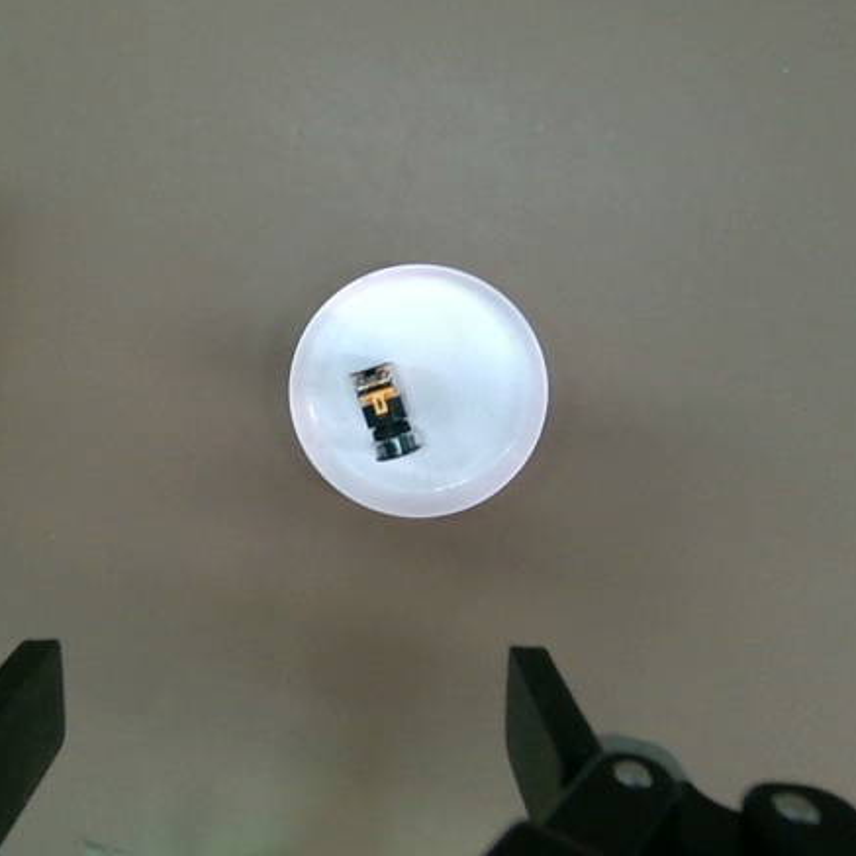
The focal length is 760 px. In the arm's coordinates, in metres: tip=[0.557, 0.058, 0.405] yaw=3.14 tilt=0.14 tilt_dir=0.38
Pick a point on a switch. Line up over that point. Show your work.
Switch: pixel (386, 410)
Going straight down, the gripper lands at: (389, 383)
Offset right in the image ≈ -0.001 m
Offset up in the image ≈ -0.019 m
Image right, in the arm's axes = (cos(yaw), sin(yaw)) = (cos(3.14), sin(3.14)) = (-1.000, 0.002)
Image up, in the arm's axes = (-sin(yaw), cos(yaw)) = (-0.002, -1.000)
Move = offset right × image right + offset up × image up = -0.001 × (-1.000, 0.002) + (-0.019) × (-0.002, -1.000) = (0.001, 0.019) m
Goal = tip + move = (0.557, 0.058) + (0.001, 0.019) = (0.558, 0.077) m
Distance to move = √(0.001² + 0.019²) = 0.019 m
Lined up to begin with (within 0.02 m)? 0.019 < 0.02, so yes
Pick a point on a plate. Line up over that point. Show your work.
Plate: pixel (484, 339)
Going straight down, the gripper lands at: (389, 383)
Offset right in the image ≈ 0.068 m
Offset up in the image ≈ 0.029 m
Image right, in the arm's axes = (cos(yaw), sin(yaw)) = (cos(3.14), sin(3.14)) = (-1.000, 0.002)
Image up, in the arm's axes = (-sin(yaw), cos(yaw)) = (-0.002, -1.000)
Move = offset right × image right + offset up × image up = 0.068 × (-1.000, 0.002) + 0.029 × (-0.002, -1.000) = (-0.068, -0.029) m
Goal = tip + move = (0.557, 0.058) + (-0.068, -0.029) = (0.489, 0.029) m
Distance to move = √((-0.068)² + (-0.029)²) = 0.074 m
Lined up to begin with (within 0.02 m)? 0.074 ≥ 0.02, so no
